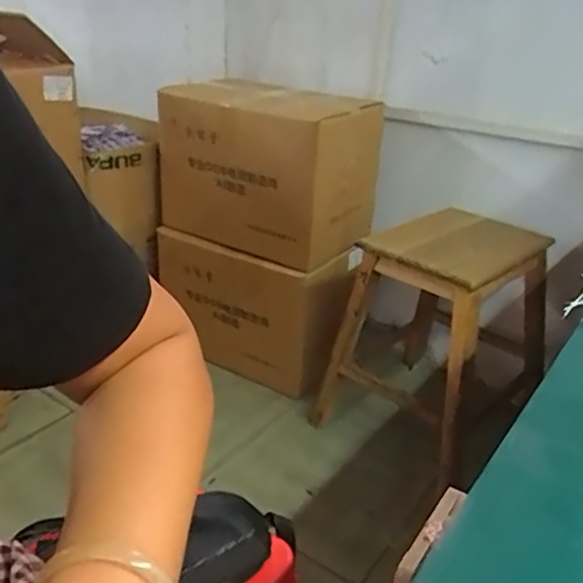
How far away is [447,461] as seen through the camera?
50.35 inches

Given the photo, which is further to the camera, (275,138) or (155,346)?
(275,138)

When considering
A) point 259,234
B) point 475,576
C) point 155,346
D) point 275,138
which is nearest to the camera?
point 475,576

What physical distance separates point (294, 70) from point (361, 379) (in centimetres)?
83.5

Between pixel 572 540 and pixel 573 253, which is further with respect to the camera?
pixel 573 253

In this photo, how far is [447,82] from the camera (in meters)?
1.468

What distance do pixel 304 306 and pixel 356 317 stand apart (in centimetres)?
19.7

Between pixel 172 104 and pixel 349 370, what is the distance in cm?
74.9

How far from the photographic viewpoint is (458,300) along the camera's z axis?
3.758ft

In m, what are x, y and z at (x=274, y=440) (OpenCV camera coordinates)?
(-0.040, 0.345, 1.423)

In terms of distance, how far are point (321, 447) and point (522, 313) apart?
1.870 feet

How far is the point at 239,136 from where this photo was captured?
1362 millimetres

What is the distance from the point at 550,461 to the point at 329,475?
991mm

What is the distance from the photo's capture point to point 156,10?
171.7cm

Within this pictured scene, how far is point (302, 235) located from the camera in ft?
4.504

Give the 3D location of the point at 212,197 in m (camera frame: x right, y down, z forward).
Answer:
(-0.190, -0.226, 1.478)

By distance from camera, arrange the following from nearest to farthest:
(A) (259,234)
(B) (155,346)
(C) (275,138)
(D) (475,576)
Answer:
(D) (475,576)
(B) (155,346)
(C) (275,138)
(A) (259,234)

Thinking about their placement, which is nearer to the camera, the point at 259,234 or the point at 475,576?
the point at 475,576

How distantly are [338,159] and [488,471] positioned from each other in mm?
1084

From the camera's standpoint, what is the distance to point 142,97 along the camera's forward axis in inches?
71.71

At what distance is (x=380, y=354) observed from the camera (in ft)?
5.798

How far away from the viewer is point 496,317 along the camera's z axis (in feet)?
4.976

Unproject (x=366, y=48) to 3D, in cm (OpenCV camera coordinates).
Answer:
(19.2, -62.4, 157.1)
